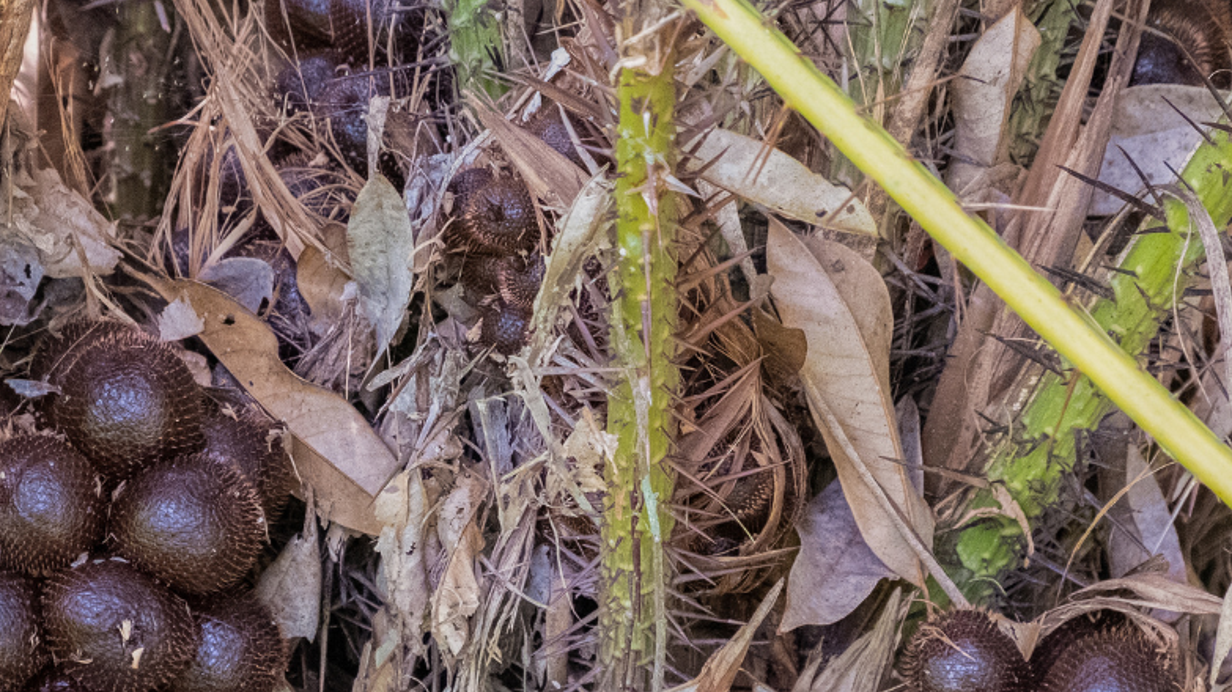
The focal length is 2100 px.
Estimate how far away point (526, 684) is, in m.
0.808
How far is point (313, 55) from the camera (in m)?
0.853
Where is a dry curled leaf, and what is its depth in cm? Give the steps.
Pixel: (852, 389)
Opposite edges: (784, 225), (910, 579)
Apparent span = sqrt((910 - 784)**2 + (579 - 225)**2) = 376 px
True span ~ 13.6 cm
Depth = focal length * true span / apparent span = 2100 * 13.6 / 376 = 76.0 cm
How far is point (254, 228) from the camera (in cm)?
85.0
